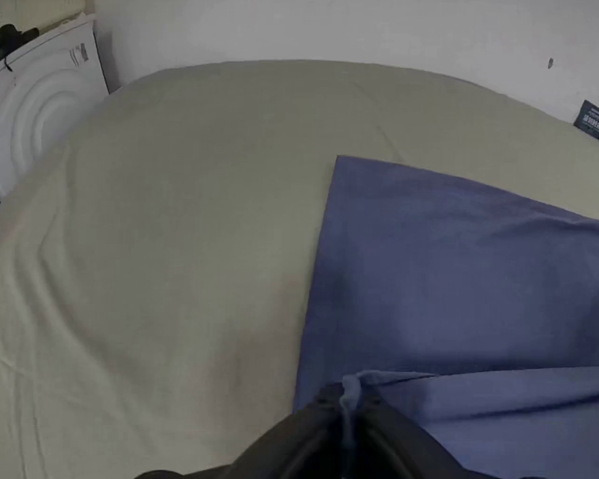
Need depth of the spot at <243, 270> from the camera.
Roughly 18.3 centimeters.
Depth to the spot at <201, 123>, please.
About 36.3 centimeters from the camera.
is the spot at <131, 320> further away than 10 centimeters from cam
yep
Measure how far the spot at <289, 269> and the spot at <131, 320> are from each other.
Looks like 12.1 centimeters.
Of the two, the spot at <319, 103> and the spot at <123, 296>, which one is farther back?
It would be the spot at <319, 103>.
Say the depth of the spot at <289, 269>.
Close to 18.1 centimeters.
